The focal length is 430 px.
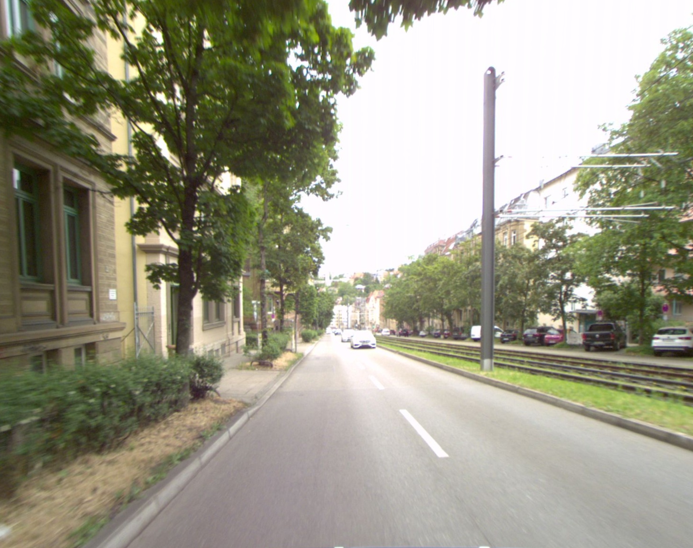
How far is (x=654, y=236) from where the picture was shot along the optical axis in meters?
21.2

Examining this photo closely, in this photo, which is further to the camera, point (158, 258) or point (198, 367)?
point (158, 258)

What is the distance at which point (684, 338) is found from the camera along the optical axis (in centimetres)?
2146

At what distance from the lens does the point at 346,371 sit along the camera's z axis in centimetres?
1681

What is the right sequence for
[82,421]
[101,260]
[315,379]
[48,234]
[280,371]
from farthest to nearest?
[280,371] → [315,379] → [101,260] → [48,234] → [82,421]

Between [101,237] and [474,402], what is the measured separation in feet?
31.3

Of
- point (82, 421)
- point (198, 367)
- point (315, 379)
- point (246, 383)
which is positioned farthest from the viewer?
point (315, 379)

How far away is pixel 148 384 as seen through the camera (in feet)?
16.3

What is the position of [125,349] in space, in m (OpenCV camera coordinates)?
(-6.96, 2.39, 13.19)

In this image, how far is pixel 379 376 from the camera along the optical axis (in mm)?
14795

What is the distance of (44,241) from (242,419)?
5.06m

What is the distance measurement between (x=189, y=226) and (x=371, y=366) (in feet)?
44.0

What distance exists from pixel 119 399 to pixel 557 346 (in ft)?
109

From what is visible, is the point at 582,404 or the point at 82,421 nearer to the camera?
the point at 82,421

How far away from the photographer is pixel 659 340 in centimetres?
2247

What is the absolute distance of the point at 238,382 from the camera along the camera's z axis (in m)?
12.7

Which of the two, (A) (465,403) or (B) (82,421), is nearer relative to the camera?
(B) (82,421)

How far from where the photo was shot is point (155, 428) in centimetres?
532

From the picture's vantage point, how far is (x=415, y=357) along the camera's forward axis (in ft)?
68.9

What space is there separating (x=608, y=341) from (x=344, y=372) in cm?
1974

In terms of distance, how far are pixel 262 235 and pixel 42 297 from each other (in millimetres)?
10640

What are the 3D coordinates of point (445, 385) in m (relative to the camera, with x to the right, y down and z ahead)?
(2.83, 3.24, 12.13)

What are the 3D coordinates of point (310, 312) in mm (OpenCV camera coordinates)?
(-4029, 4297, 46645)
